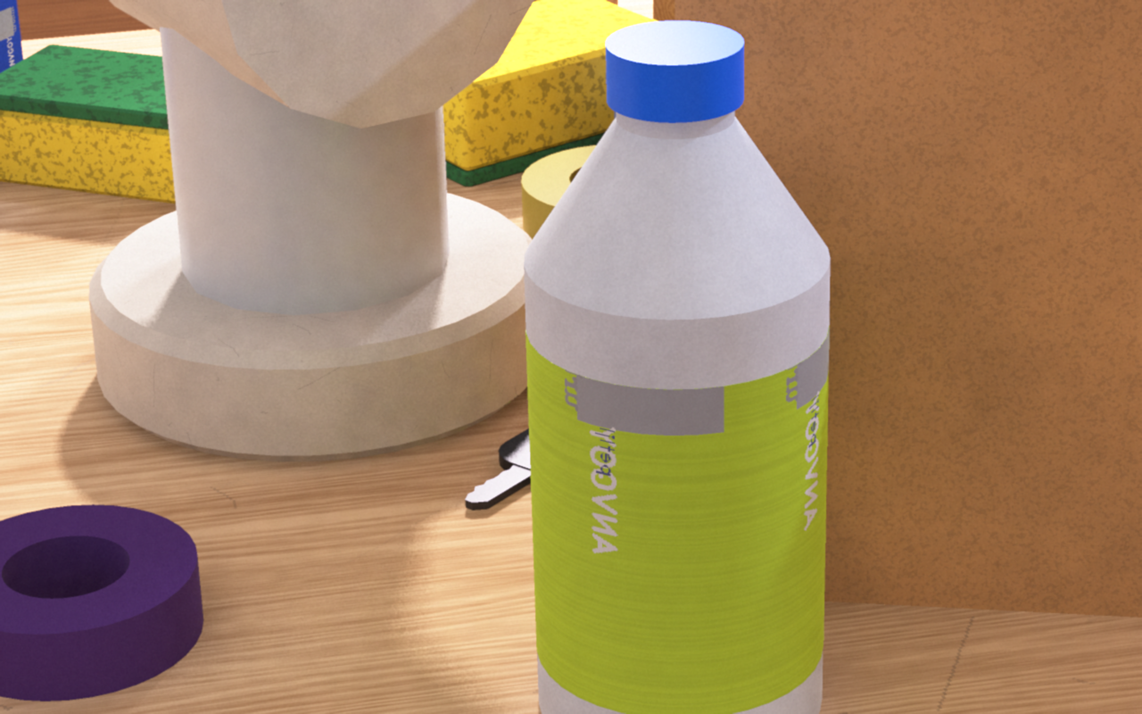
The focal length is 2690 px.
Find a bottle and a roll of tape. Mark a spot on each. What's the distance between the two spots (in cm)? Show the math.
Bottle: pixel (678, 404), depth ≈ 58.1 cm
Roll of tape: pixel (101, 625), depth ≈ 65.2 cm
Difference across the image ≈ 14.7 cm
Depth difference = 65.2 - 58.1 = 7.1 cm
Distance = √(difference across the image² + depth difference²) = √(14.7² + 7.1²) = 16.3 cm
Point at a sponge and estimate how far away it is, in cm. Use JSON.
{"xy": [86, 123], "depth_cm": 95.0}
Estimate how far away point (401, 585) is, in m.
0.703
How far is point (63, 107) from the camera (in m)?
0.950
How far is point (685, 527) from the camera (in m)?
0.594
